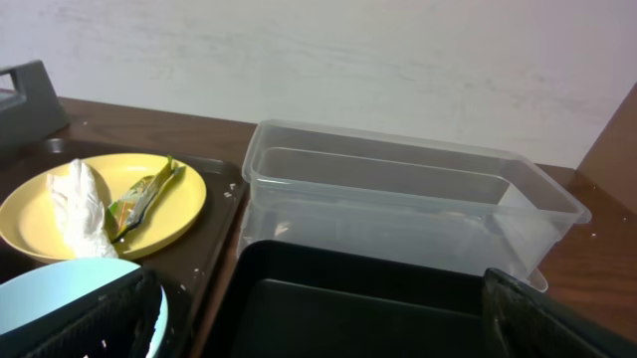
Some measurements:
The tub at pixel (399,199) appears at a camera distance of 0.27 m.
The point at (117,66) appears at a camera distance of 0.56 m.
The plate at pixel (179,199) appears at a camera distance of 0.36 m.
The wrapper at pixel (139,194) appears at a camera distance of 0.35 m.
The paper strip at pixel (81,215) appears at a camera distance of 0.29 m.
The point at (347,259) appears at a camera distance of 0.29 m.
